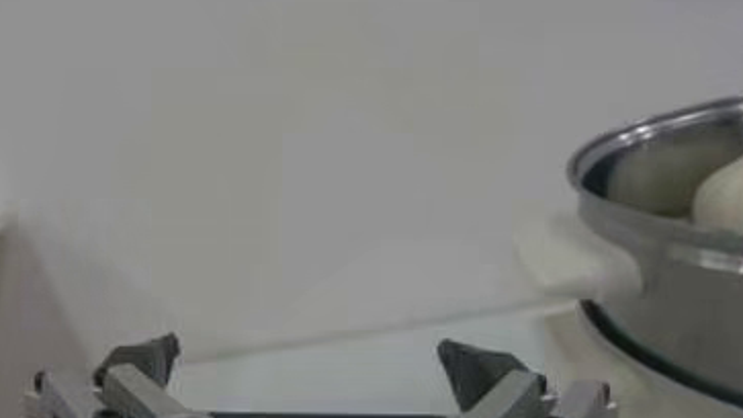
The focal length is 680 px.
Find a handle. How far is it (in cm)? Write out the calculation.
Position in the image: (580, 267)
Edge pixels: (518, 257), (633, 257)
Size in pixels = 633 - 518 = 115 px
True size ≈ 5.2 cm
Depth = focal length * true size / size in pixels = 680 * 5.2 / 115 = 30.7 cm
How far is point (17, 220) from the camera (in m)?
0.727
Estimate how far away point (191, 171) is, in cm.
69.8
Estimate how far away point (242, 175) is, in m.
0.694
